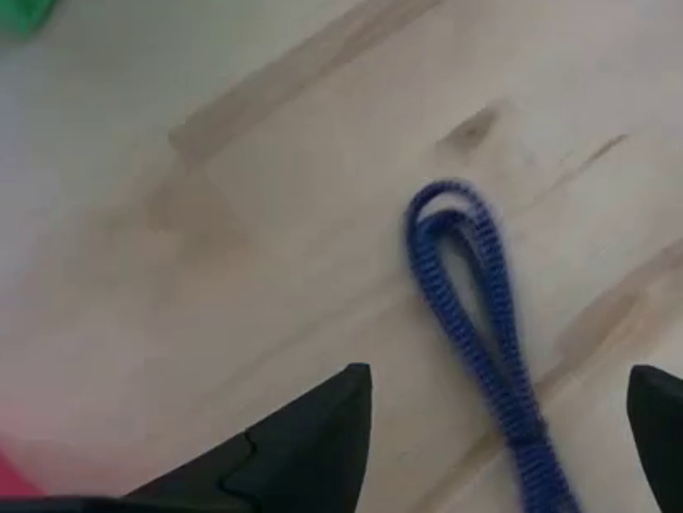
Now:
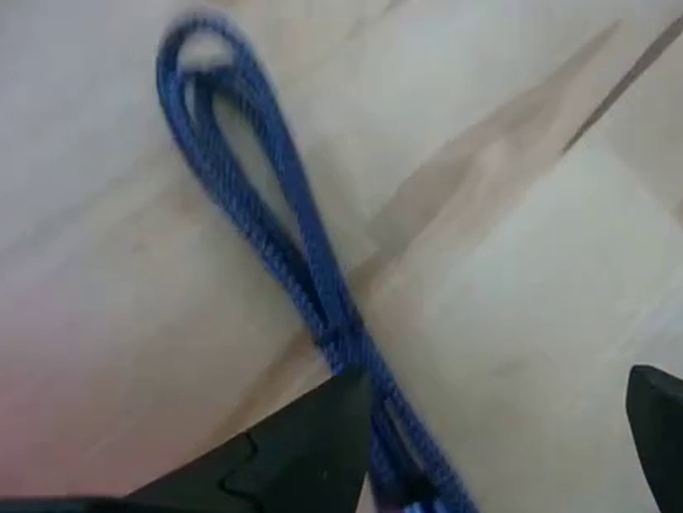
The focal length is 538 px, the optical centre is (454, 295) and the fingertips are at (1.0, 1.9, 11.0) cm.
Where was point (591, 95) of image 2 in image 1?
out of view
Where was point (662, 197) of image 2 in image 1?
out of view
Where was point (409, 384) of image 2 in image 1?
[578, 485]
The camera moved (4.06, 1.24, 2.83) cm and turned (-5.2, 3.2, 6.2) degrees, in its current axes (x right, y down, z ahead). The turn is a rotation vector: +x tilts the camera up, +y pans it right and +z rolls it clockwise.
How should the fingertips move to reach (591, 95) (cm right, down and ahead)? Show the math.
Same point in image 1: out of view, so can't triangulate
Depth by eye ≈ 14.0 cm
Right of the camera = (x - centre x) × depth / focal length = (591 - 454) × 14.0 / 538 = 3.6 cm
Down from the camera = (y - centre y) × depth / focal length = (95 - 295) × 14.0 / 538 = -5.2 cm
Offset = (right, down, depth) - fingertips = (3.6, -5.2, 14.0) - (1.0, 1.9, 11.0) = (2.6, -7.1, 3.0) cm
Between the fingers? no
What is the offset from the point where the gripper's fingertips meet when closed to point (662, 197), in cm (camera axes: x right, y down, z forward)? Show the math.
Same point in image 1: out of view, so can't triangulate
Depth by eye ≈ 14.5 cm
Right of the camera = (x - centre x) × depth / focal length = (662 - 454) × 14.5 / 538 = 5.6 cm
Down from the camera = (y - centre y) × depth / focal length = (197 - 295) × 14.5 / 538 = -2.6 cm
Offset = (right, down, depth) - fingertips = (5.6, -2.6, 14.5) - (1.0, 1.9, 11.0) = (4.6, -4.5, 3.5) cm
Between the fingers? no
